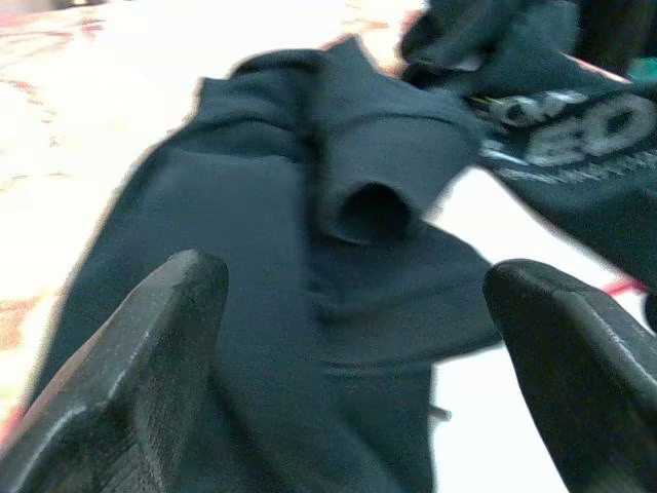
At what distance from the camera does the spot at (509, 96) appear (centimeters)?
It's about 33.2 centimeters away.
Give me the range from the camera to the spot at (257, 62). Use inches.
About 12.1 inches.
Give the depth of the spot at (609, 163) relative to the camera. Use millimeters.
I'd say 265 millimeters.
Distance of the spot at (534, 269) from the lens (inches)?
3.4 inches from the camera.
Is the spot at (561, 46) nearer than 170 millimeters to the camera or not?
No
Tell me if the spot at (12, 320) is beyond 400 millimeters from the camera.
No
